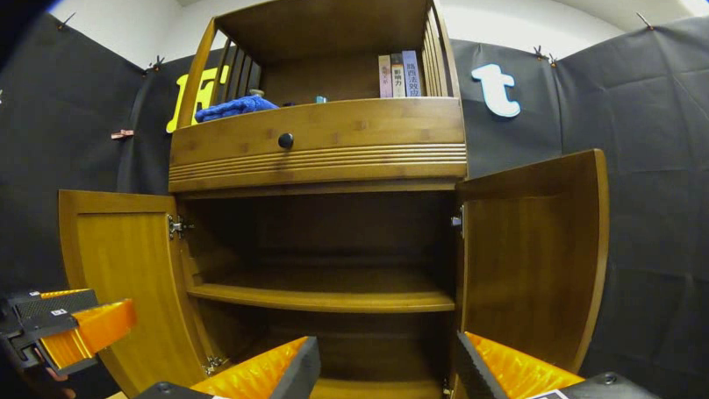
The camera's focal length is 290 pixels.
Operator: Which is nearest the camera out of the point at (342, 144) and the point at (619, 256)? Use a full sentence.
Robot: Between the point at (342, 144) and the point at (619, 256), the one closer to the camera is the point at (342, 144).
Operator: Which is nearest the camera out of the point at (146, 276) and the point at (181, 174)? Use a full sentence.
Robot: Between the point at (146, 276) and the point at (181, 174), the one closer to the camera is the point at (146, 276).
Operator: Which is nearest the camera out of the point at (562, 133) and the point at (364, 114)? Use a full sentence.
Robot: Between the point at (562, 133) and the point at (364, 114), the one closer to the camera is the point at (364, 114).
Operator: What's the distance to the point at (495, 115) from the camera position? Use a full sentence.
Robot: The point at (495, 115) is at a depth of 1.031 m.
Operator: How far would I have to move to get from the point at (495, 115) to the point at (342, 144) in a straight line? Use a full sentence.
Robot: Measured point to point, the point at (495, 115) and the point at (342, 144) are 0.897 m apart.
